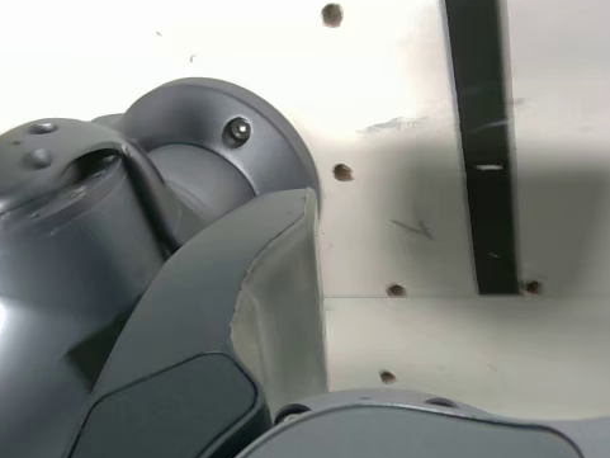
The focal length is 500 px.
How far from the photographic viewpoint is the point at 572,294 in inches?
8.86

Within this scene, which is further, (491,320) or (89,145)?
(491,320)

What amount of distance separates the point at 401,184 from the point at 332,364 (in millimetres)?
131

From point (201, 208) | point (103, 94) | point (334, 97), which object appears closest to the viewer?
point (201, 208)

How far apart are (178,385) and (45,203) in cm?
8.8

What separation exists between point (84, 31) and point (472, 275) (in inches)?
8.32

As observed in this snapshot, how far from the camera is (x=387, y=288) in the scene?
0.254 m

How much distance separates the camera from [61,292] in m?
0.136

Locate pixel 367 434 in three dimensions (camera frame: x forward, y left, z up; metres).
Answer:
(0.057, -0.007, -0.024)

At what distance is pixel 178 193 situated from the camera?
17.9 cm

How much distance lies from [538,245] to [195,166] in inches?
5.97

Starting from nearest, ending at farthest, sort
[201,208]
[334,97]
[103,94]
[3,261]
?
[3,261] → [201,208] → [334,97] → [103,94]

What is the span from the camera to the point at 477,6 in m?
0.174

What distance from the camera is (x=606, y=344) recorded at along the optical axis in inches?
9.22

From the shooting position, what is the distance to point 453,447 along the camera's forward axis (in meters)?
0.054

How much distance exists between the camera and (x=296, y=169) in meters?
0.218

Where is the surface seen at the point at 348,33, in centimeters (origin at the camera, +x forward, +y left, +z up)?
(19.2, -1.7, 7.5)

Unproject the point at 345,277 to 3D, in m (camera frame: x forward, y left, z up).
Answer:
(0.258, -0.021, -0.025)

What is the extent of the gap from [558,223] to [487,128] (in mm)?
53

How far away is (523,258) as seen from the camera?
0.729ft

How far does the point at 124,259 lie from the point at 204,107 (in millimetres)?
89

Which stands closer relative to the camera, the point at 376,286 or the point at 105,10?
the point at 105,10
